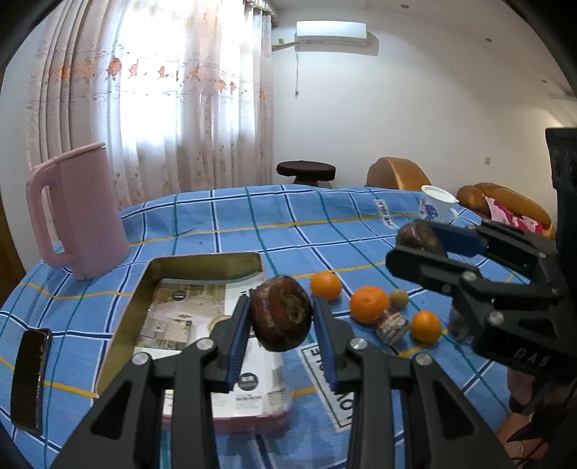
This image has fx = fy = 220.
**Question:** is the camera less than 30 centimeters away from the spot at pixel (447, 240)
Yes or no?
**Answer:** yes

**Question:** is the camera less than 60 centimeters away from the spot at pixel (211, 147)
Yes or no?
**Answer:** no

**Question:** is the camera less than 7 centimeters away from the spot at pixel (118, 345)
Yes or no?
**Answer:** no

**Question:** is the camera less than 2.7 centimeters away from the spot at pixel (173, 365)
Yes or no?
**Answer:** no

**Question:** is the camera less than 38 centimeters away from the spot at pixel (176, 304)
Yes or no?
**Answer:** yes

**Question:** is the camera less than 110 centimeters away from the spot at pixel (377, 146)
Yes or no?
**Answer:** no

